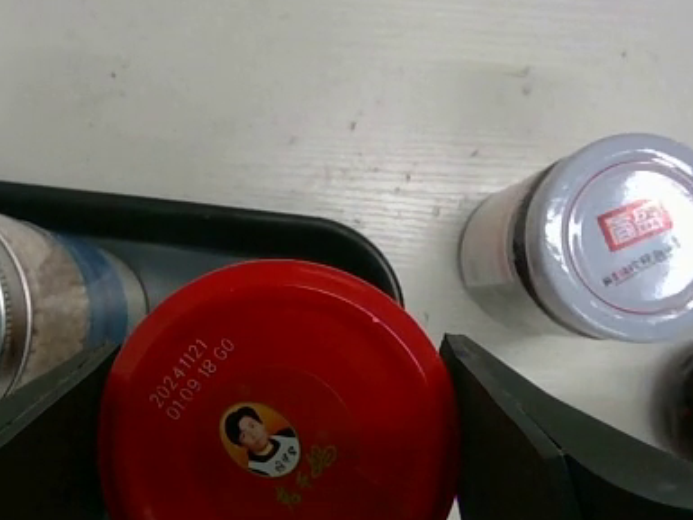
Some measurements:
Which sits closer to the camera, the point at column 625, row 508 or the point at column 62, row 492, in this frame? -> the point at column 625, row 508
Tell me how far into the scene the red-lidded jar seen at column 278, row 441 sits, measured from the camera. Answer 'unknown' if you can't see it. -> 12.8 centimetres
Give me the depth of the point at column 611, row 333. -> 20.7 centimetres
